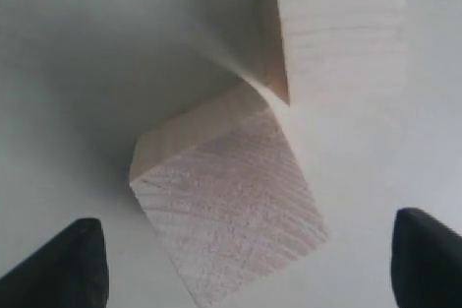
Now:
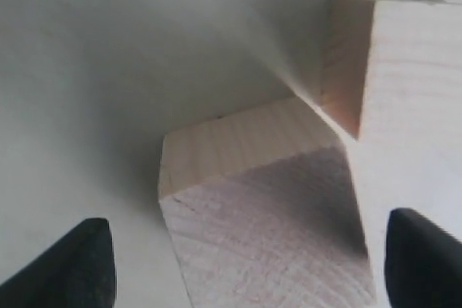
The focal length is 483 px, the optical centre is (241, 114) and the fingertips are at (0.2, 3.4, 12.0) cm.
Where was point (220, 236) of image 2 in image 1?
[187, 205]
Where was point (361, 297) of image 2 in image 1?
[317, 237]
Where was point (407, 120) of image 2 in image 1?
[327, 80]
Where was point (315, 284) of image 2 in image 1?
[275, 233]
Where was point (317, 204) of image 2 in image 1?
[260, 163]
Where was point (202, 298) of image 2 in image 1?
[182, 261]
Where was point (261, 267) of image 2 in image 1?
[227, 225]
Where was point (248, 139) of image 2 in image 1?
[200, 122]
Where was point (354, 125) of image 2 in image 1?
[286, 93]
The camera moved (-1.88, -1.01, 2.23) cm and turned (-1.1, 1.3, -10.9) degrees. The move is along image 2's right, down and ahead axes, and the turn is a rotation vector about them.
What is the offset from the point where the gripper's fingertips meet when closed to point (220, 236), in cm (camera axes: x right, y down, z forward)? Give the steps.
Match in image 1: (187, 205)
Lens distortion: small
Without the rotation = (187, 205) rotated by (1.1, -1.3, 10.9) degrees = (161, 183)
Disparity in x = 161 - 220 = -59 px
Pixels from centre = 161 - 241 = -80 px
Depth = (focal length * move right - pixels from centre * move ahead) / disparity = (483 * (-1.88) - (-80) * 2.23) / (-59) = (-908.04 - (-178.4)) / (-59) = -729.64 / (-59) = 12.4 cm
Right of the camera = (x - centre x) * depth / focal length = (220 - 241) * 12.4 / 483 = -0.5 cm
Down from the camera = (y - centre y) * depth / focal length = (236 - 114) * 12.4 / 483 = 3.1 cm
From the fingertips = (right, down, depth) - fingertips = (-0.5, 3.1, 12.4) - (0.2, 3.4, 12.0) = (-0.7, -0.3, 0.4) cm
Would the fingertips close on that exact spot? yes
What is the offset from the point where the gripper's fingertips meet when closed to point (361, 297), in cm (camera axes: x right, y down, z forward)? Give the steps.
Match in image 1: (317, 237)
Lens distortion: small
Without the rotation = (317, 237) rotated by (1.1, -1.3, 10.9) degrees = (282, 238)
Disparity in x = 282 - 361 = -79 px
Pixels from centre = 282 - 241 = 41 px
Depth = (focal length * move right - pixels from centre * move ahead) / disparity = (483 * (-1.88) - 41 * 2.23) / (-79) = (-908.04 - 91.43) / (-79) = -999.47 / (-79) = 12.7 cm
Right of the camera = (x - centre x) * depth / focal length = (361 - 241) * 12.7 / 483 = 3.2 cm
Down from the camera = (y - centre y) * depth / focal length = (297 - 114) * 12.7 / 483 = 4.8 cm
From the fingertips = (right, down, depth) - fingertips = (3.2, 4.8, 12.7) - (0.2, 3.4, 12.0) = (3.0, 1.4, 0.7) cm
Would the fingertips close on that exact spot? maybe
